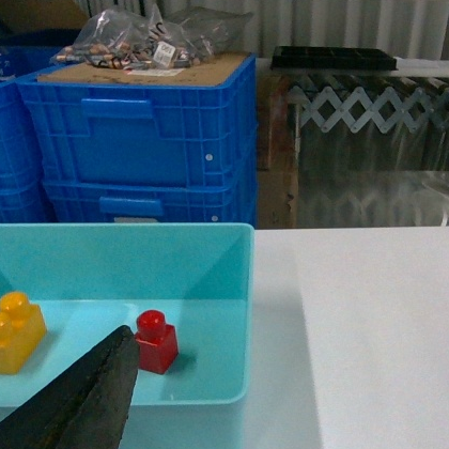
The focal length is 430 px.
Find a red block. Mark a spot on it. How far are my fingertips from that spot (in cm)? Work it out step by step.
Where the fingertips would meet: at (311, 332), depth ≈ 10.1 cm
Red block: at (155, 340), depth ≈ 39.3 cm
Forward = object depth - fingertip depth = 39.3 - 10.1 = 29.2 cm
Right of the fingertips ≈ -11.6 cm
Down from the fingertips ≈ 7.4 cm
Straight-line distance = √(forward² + right² + down²) = √(29.2² + (-11.6)² + 7.4²) = 32.3 cm
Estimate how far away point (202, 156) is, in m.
0.659
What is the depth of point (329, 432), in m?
0.367
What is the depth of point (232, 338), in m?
0.450
